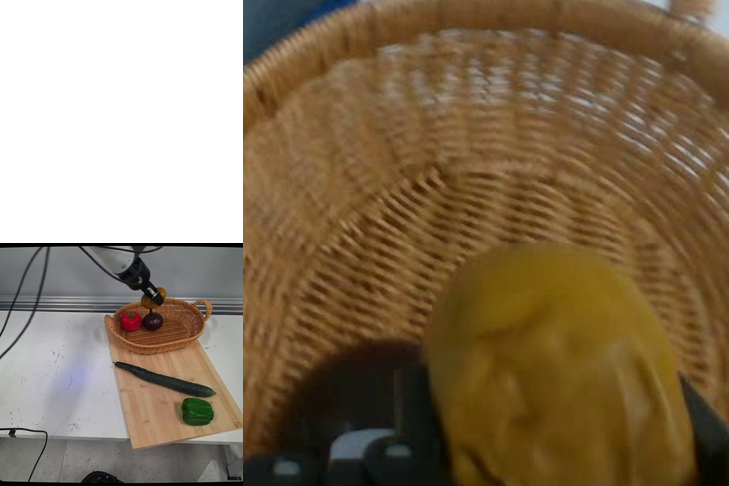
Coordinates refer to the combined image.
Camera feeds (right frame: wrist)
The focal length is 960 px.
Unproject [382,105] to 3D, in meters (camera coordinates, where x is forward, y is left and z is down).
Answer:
(0.402, 0.044, -0.058)

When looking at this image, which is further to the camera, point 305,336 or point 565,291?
point 305,336

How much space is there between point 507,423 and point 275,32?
0.688 metres

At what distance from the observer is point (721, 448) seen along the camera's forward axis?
0.483ft

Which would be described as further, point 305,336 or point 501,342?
point 305,336

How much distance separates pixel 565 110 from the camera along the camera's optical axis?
414 millimetres

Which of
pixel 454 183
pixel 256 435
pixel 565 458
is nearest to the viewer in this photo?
pixel 565 458

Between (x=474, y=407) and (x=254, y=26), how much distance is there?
2.157 ft

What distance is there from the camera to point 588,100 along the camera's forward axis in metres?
0.411

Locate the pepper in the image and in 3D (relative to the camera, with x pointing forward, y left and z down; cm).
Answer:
(564, 396), at (14.5, -1.2, 2.3)

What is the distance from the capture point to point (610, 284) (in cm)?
16.3

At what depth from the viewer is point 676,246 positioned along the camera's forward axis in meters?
0.403

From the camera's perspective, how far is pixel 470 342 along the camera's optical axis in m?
0.151

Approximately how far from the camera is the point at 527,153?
1.370 feet

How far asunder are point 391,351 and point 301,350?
73mm

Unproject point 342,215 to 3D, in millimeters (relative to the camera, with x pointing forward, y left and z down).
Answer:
(402, 60, -12)

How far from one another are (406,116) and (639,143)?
98mm

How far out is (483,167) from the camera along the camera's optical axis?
1.366ft
